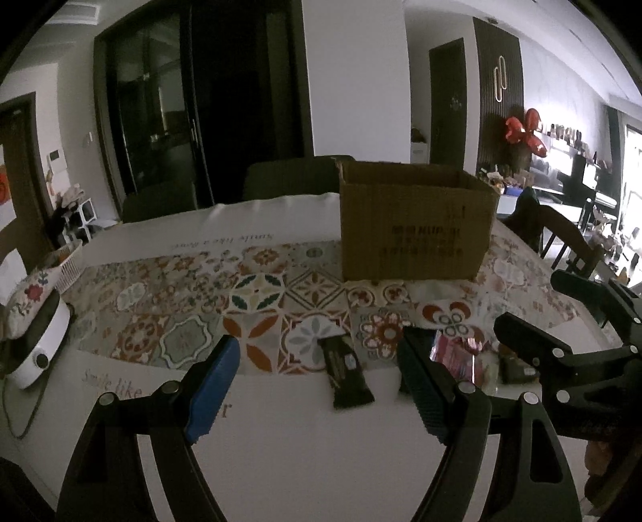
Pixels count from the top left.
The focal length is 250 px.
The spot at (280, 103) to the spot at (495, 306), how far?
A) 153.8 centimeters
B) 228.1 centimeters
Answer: A
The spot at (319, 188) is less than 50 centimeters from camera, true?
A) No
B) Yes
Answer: A
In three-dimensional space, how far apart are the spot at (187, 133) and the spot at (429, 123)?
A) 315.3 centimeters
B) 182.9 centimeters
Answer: A
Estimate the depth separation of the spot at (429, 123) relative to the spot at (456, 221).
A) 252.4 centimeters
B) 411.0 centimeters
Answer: A
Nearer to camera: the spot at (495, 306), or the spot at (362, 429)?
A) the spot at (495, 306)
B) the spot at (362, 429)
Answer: B
